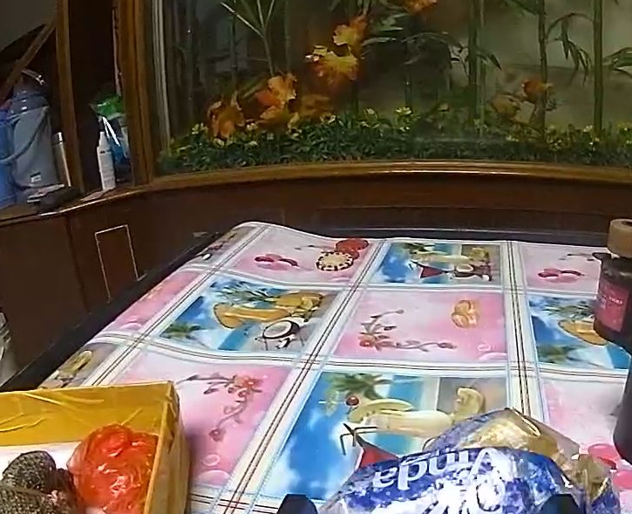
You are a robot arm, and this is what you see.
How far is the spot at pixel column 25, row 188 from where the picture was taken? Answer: 5.0 feet
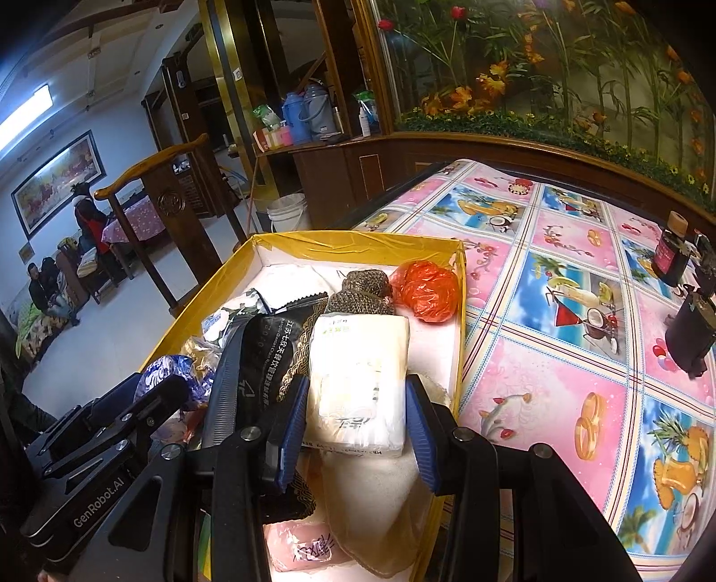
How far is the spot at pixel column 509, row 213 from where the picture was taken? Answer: 1.1 feet
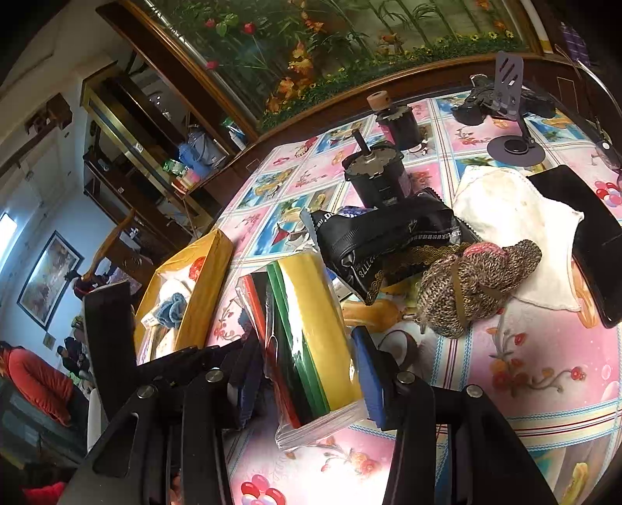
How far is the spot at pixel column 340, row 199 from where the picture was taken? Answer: 1.0 feet
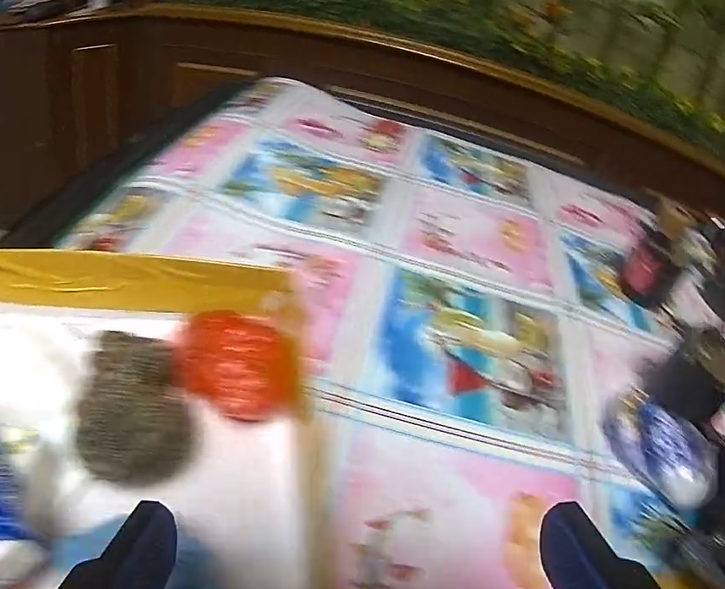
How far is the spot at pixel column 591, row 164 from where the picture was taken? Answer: 4.1 feet
